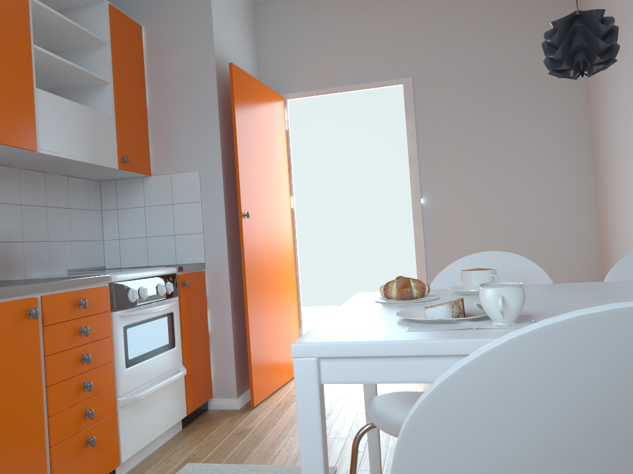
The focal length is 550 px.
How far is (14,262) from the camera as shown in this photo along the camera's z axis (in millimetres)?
2679

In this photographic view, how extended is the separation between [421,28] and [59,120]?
2.55 m

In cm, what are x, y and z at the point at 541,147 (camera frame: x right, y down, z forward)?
(162, -56, 368)

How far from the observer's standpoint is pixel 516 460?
1.63ft

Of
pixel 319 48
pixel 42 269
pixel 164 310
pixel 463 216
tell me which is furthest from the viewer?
pixel 319 48

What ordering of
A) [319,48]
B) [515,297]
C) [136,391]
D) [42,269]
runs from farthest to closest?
[319,48]
[42,269]
[136,391]
[515,297]

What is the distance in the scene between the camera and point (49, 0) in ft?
9.66

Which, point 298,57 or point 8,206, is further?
point 298,57

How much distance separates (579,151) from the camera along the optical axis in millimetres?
3624

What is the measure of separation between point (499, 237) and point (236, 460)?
7.60 ft

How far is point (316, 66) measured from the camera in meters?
4.04

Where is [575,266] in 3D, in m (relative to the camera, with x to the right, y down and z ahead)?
(1.82, 0.24, 3.62)

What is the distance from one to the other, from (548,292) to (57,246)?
2535mm

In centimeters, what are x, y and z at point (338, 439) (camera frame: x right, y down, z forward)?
(18, 99, 260)

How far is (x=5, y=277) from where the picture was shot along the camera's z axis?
2616 mm

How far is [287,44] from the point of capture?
4.10 meters

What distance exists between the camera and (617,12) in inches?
117

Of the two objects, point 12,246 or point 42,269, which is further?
point 42,269

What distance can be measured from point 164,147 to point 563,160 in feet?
8.52

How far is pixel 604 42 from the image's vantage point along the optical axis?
1.26 metres

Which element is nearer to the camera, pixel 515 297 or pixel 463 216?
pixel 515 297

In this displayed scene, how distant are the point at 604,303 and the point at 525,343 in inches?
31.4

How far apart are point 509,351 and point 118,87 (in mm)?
2976
